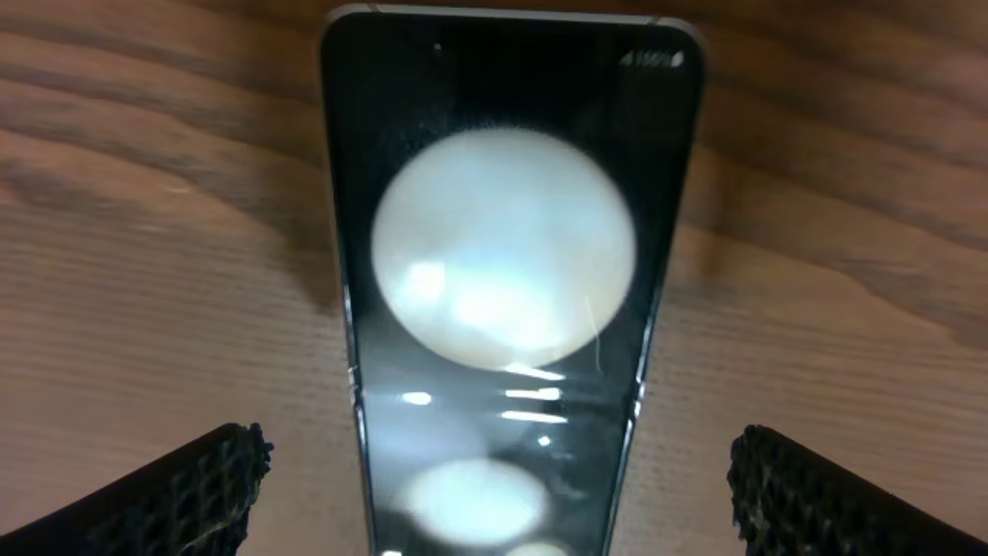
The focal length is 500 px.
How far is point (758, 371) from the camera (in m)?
0.126
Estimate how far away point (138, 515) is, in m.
0.068
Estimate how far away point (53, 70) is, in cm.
10.0
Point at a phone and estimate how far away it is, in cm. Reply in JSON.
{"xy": [513, 115], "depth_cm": 9.4}
